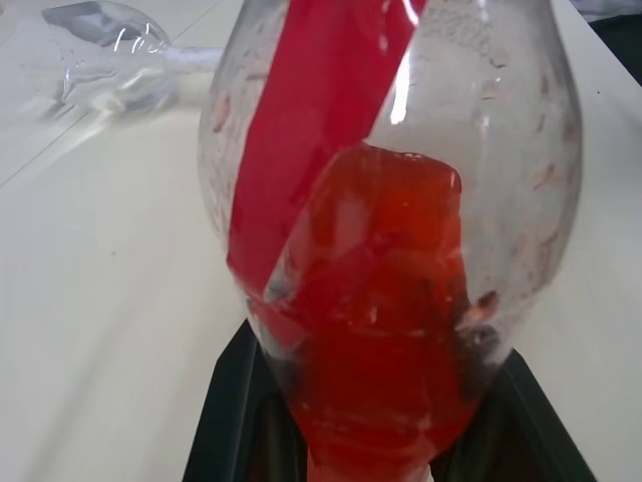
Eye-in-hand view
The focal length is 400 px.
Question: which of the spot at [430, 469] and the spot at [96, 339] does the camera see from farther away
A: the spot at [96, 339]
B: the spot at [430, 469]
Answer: A

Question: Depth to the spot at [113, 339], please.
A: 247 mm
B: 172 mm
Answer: B

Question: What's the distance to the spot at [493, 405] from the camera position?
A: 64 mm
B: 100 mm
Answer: A

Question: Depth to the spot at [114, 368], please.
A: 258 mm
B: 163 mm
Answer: B

